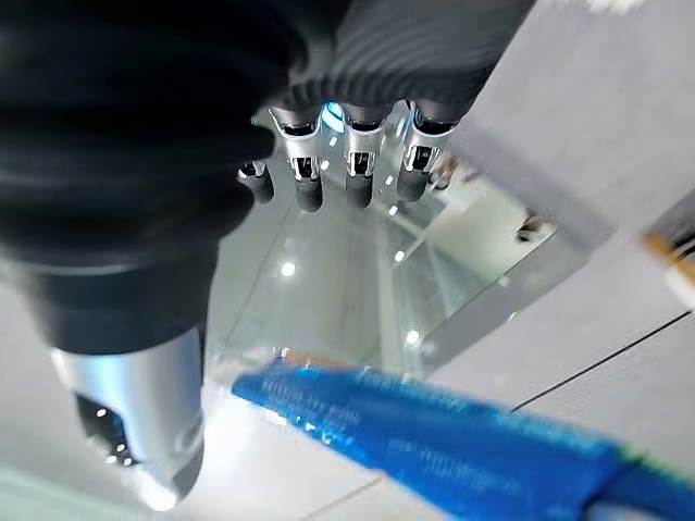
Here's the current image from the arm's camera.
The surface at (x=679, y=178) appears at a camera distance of 43.3 cm.
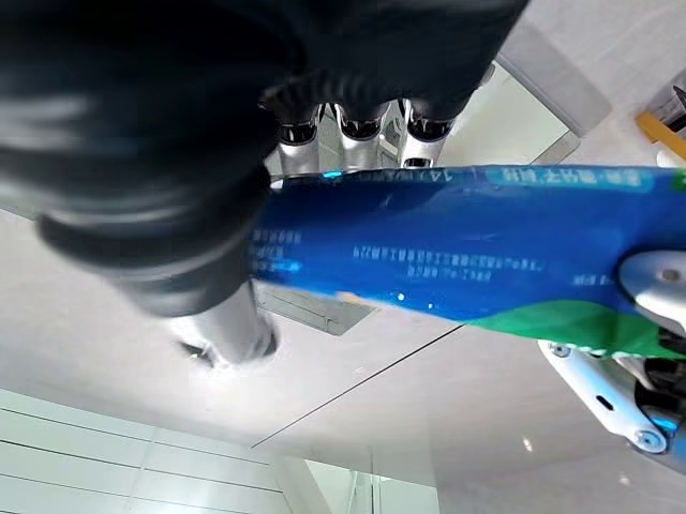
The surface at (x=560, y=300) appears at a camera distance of 10.7 cm.
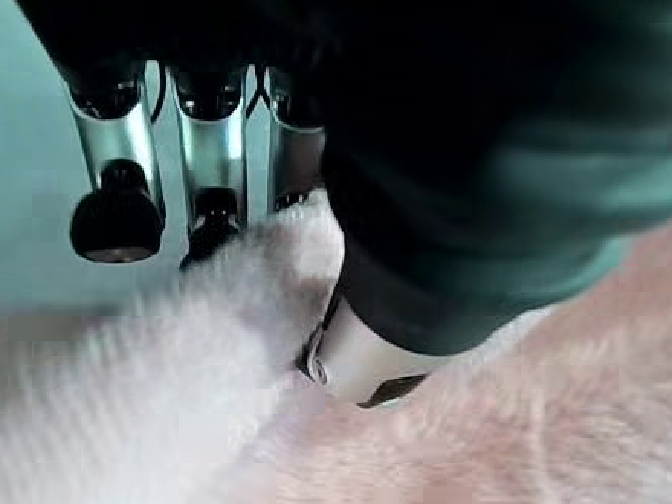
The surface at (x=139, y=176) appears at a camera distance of 12.9 cm.
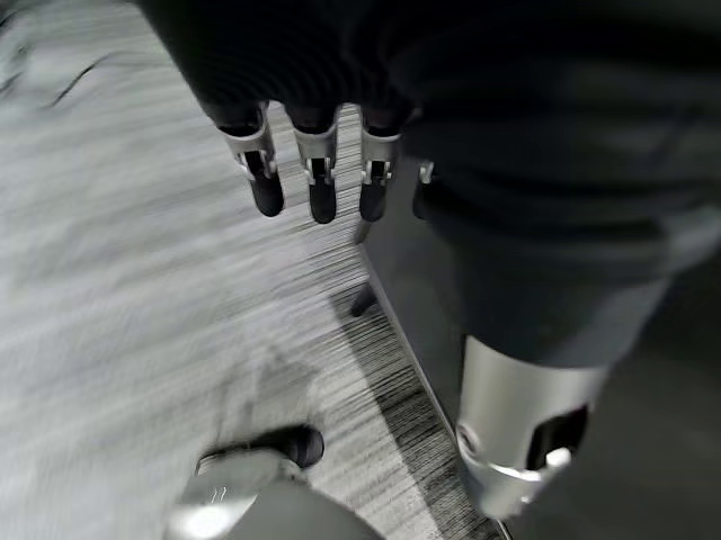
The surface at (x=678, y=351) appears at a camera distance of 16.4 cm.
